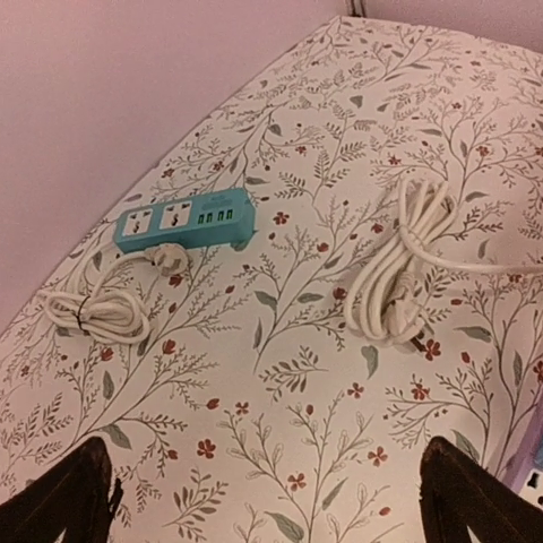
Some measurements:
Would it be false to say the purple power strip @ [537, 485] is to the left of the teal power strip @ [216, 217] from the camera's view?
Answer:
yes
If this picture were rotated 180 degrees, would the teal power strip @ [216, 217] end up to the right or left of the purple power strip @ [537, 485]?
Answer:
right
